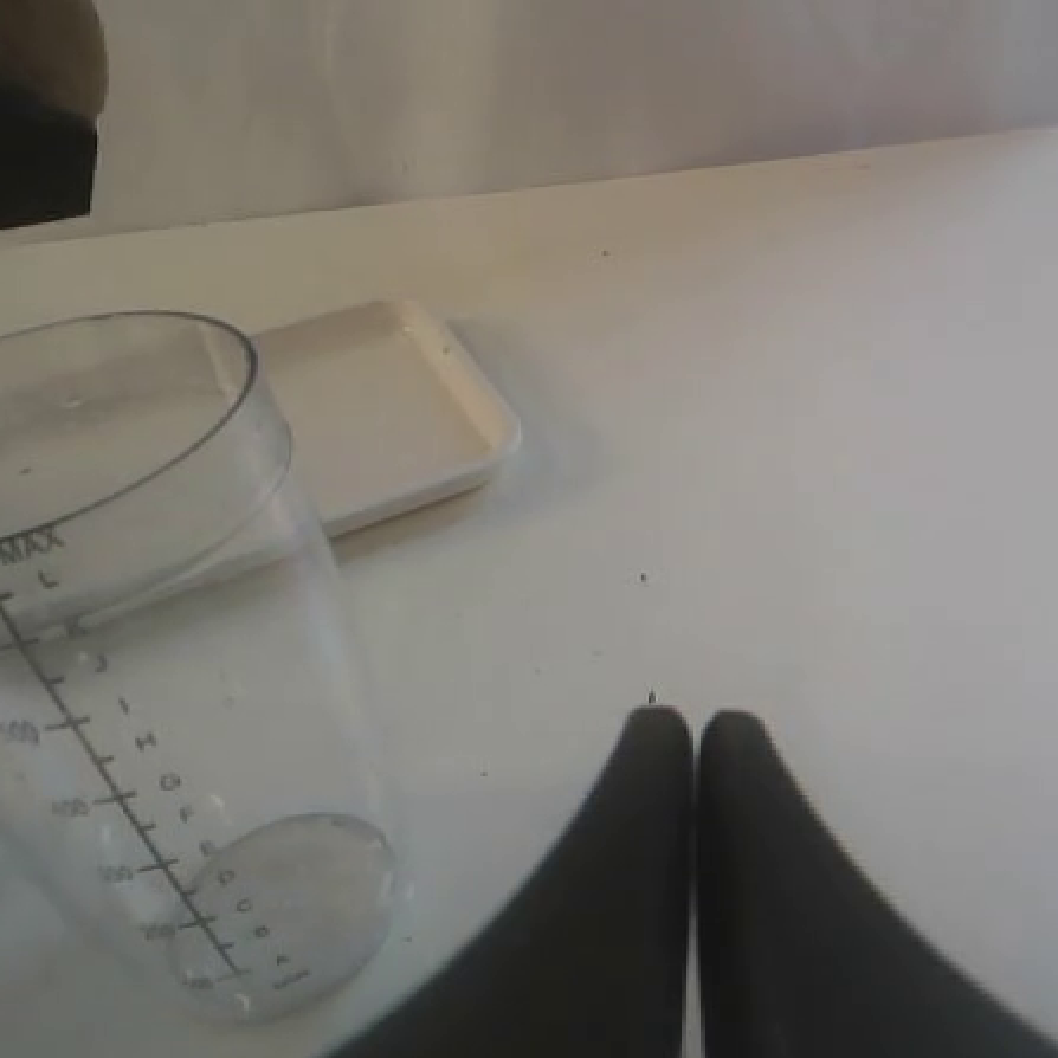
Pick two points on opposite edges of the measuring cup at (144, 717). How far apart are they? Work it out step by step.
True span ≈ 16.3 cm
Edge pixels: (50, 325), (216, 1013)
Span in the image = √((216 - 50)² + (1013 - 325)²) = 708 px
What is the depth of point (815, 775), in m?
0.330
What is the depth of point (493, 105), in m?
0.695
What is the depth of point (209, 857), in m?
0.239
